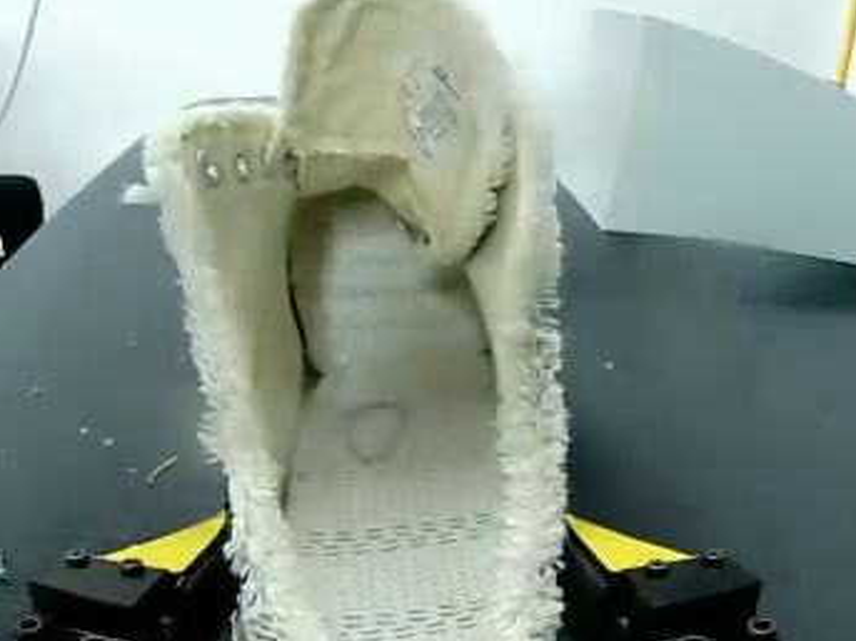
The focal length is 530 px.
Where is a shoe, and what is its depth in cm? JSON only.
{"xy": [400, 335], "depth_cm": 17.1}
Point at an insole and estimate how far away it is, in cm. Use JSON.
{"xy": [393, 500], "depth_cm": 13.5}
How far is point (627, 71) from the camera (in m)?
0.261
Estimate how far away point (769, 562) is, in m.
0.129
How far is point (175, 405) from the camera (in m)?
0.173
